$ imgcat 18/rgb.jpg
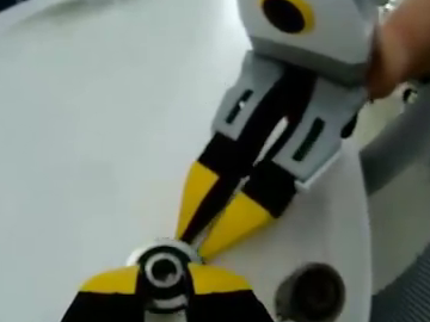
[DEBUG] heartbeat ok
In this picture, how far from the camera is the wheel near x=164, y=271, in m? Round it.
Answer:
0.12
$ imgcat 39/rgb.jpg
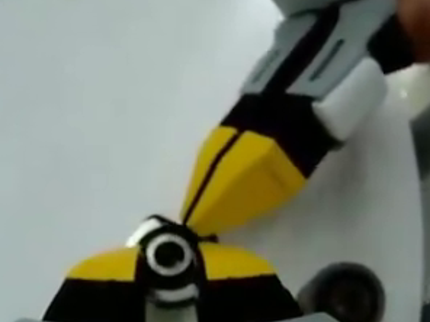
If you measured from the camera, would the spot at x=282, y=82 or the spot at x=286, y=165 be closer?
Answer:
spot at x=286, y=165
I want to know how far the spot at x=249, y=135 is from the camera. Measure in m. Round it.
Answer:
0.12
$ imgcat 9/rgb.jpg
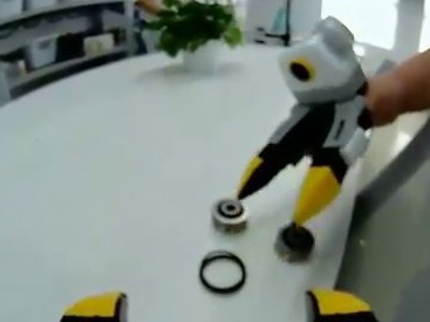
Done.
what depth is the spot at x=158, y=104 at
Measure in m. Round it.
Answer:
0.60
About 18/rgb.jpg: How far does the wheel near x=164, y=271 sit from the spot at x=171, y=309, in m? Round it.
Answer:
0.02
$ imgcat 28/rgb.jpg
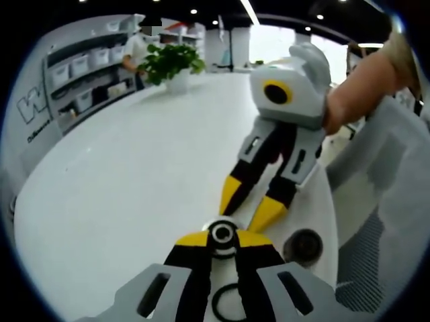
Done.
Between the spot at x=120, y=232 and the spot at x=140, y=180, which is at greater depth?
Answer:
spot at x=140, y=180
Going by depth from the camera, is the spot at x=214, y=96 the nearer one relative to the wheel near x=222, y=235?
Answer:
no
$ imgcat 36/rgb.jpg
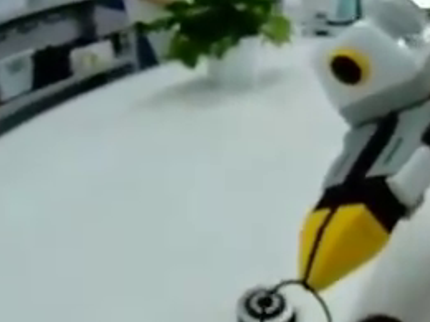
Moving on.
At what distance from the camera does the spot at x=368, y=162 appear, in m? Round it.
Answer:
0.21
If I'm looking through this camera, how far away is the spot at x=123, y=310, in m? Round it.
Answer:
0.28
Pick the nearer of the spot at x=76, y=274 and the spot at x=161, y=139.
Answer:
spot at x=76, y=274
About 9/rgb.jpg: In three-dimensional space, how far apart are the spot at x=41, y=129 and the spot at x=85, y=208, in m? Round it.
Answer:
0.37
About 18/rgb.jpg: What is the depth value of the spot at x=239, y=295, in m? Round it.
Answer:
0.09
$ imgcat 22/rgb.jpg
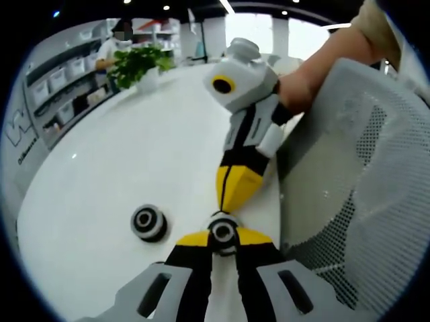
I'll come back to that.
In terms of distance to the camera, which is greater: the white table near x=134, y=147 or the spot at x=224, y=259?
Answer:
white table near x=134, y=147
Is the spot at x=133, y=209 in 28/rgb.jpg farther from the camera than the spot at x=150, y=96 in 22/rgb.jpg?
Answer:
no
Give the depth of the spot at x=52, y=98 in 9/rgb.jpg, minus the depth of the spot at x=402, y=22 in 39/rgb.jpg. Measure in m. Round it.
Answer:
0.60
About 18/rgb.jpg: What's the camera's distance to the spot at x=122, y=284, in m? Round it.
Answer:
0.09
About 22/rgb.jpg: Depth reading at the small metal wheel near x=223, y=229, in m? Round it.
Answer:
0.13
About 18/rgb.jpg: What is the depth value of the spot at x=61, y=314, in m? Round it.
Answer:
0.11
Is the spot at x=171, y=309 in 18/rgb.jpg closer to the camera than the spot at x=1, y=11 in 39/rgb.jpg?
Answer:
yes
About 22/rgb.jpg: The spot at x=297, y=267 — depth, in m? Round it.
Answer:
0.05
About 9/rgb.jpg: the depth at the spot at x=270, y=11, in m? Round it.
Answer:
4.17
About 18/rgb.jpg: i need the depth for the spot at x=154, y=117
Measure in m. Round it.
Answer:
0.23
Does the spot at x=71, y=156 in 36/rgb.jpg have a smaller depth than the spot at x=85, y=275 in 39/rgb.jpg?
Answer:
no
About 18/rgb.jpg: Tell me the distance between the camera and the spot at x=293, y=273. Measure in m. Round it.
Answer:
0.13
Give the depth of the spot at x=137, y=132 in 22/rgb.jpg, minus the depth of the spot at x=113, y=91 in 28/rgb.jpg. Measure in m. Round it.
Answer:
-1.22
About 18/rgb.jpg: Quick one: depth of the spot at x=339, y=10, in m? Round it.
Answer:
0.09
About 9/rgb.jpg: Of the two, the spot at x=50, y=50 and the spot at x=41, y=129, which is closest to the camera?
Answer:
spot at x=41, y=129
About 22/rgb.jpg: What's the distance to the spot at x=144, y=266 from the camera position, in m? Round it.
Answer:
0.11
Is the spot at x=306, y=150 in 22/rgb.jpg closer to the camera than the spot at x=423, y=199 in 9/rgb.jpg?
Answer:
yes
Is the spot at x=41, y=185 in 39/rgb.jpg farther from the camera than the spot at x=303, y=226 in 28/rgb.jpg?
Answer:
yes
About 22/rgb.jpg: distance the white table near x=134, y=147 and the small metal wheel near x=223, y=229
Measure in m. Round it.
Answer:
0.25
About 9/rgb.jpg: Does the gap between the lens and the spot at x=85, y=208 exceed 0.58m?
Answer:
no
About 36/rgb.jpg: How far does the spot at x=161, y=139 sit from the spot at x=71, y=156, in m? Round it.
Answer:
0.18
